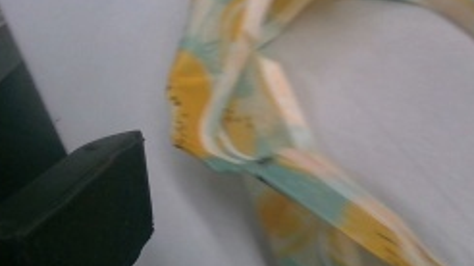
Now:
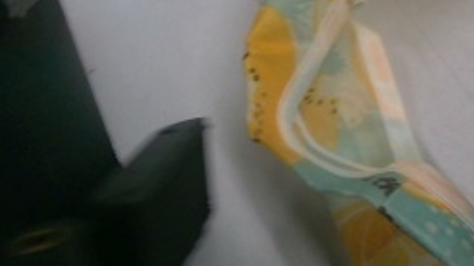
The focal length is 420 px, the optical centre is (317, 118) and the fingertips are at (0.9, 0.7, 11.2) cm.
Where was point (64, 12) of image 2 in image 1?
[32, 77]
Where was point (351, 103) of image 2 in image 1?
[262, 117]
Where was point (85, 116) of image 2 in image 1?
[54, 156]
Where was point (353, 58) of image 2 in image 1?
[260, 83]
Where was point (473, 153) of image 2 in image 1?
[363, 144]
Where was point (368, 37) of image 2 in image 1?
[270, 66]
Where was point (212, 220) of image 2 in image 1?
[162, 223]
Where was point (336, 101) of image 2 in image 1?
[250, 117]
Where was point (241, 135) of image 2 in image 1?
[170, 146]
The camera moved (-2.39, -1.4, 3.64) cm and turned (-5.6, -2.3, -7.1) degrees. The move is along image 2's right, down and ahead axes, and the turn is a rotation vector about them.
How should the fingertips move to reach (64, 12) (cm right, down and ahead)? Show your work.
In image 1: (32, 77)
Lens distortion: small
Without the rotation = (32, 77) rotated by (5.6, 2.3, 7.1) degrees = (61, 3)
Shift in y = 3 - 12 = -9 px, too small to triangulate
Depth by eye ≈ 15.7 cm
Right of the camera = (x - centre x) * depth / focal length = (64 - 317) * 15.7 / 420 = -9.5 cm
Down from the camera = (y - centre y) * depth / focal length = (12 - 118) * 15.7 / 420 = -4.0 cm
From the fingertips = (right, down, depth) - fingertips = (-9.5, -4.0, 15.7) - (0.9, 0.7, 11.2) = (-10.4, -4.7, 4.5) cm
Between the fingers? no
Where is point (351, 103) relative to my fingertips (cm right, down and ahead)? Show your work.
In image 1: (262, 117)
Lens distortion: small
Without the rotation = (262, 117) rotated by (5.6, 2.3, 7.1) degrees = (282, 70)
Shift in x = 282 - 351 = -69 px
Pixels from centre = 282 - 317 = -35 px
Depth = (focal length * move right - pixels from centre * move ahead) / shift = (420 * (-2.39) - (-35) * 3.64) / (-69) = (-1003.8 - (-127.4)) / (-69) = -876.4 / (-69) = 12.7 cm
Right of the camera = (x - centre x) * depth / focal length = (351 - 317) * 12.7 / 420 = 1.0 cm
Down from the camera = (y - centre y) * depth / focal length = (103 - 118) * 12.7 / 420 = -0.5 cm
From the fingertips = (right, down, depth) - fingertips = (1.0, -0.5, 12.7) - (0.9, 0.7, 11.2) = (0.1, -1.2, 1.5) cm
Between the fingers? no
